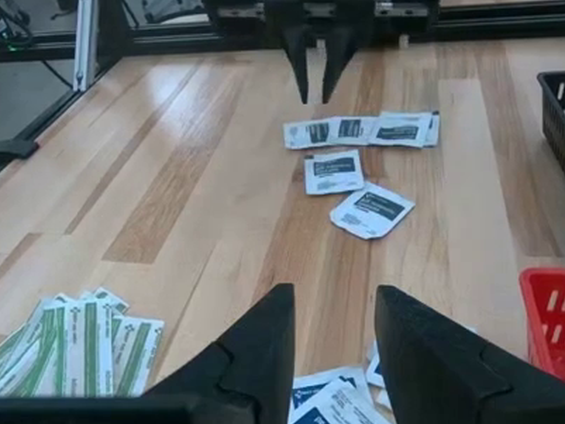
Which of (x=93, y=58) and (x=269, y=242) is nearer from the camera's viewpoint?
(x=269, y=242)

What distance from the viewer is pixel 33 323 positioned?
31.0 cm

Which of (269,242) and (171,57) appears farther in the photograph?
(171,57)

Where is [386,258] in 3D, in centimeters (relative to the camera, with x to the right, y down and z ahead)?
(7.4, 3.3, 32.2)

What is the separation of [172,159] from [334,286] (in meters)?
0.234

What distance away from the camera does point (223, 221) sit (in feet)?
1.241

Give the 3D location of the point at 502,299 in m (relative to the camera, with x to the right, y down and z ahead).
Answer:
(0.139, 0.055, 0.283)

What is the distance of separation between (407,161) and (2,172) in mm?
420

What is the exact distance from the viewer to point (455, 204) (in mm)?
353

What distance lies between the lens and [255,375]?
2.50 inches

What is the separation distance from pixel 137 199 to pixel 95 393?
194 millimetres

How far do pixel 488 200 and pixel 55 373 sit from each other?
32.6 cm

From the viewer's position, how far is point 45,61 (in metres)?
0.718

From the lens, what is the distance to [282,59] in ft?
2.012

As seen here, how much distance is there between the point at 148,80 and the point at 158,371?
0.450 m

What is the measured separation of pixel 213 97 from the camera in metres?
0.554

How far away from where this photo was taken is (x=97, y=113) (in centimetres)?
56.7

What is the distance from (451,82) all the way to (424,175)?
0.172 m

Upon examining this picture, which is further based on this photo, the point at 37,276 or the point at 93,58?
the point at 93,58

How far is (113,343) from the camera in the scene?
0.952 ft

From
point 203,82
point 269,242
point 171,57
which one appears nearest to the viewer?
point 269,242

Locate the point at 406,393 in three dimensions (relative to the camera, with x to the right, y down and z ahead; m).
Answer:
(0.023, 0.034, 0.083)

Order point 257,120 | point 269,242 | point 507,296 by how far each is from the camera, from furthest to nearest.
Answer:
1. point 257,120
2. point 269,242
3. point 507,296
